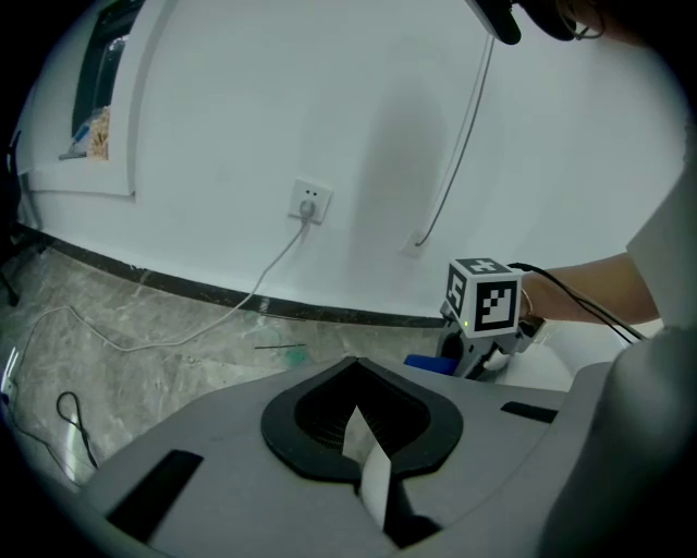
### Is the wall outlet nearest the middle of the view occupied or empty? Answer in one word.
Occupied

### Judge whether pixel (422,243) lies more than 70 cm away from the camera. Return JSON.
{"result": false}

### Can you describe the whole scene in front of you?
I see a room with a plain white wall, a dark strip along its base and a grey, marbled floor with cables lying on it. A grey surface with a black-rimmed opening is close to me, with a pale, flat strip at the opening. On the right, a person's arm reaches in beside a cube covered in black-and-white markers.

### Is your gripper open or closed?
I can't tell, because my gripper's jaws aren't clearly visible in this view.

